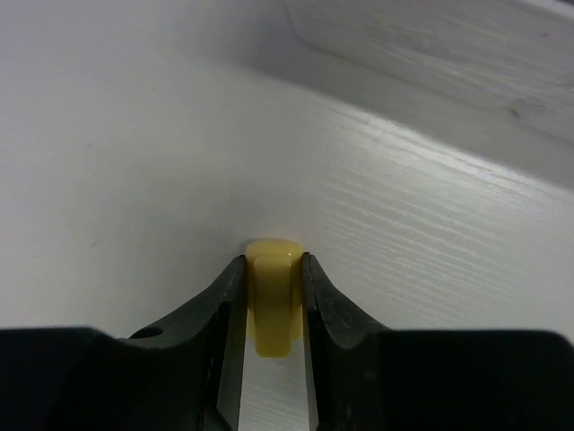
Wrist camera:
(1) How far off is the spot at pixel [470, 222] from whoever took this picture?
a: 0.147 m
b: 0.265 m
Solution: a
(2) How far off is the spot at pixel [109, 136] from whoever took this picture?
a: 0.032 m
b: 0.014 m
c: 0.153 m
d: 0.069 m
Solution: c
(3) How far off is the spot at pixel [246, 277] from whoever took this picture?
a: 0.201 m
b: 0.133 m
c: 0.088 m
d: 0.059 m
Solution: b
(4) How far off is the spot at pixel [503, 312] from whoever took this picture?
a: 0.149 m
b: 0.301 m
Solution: a
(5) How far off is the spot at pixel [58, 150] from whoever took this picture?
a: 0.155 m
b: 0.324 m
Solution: a
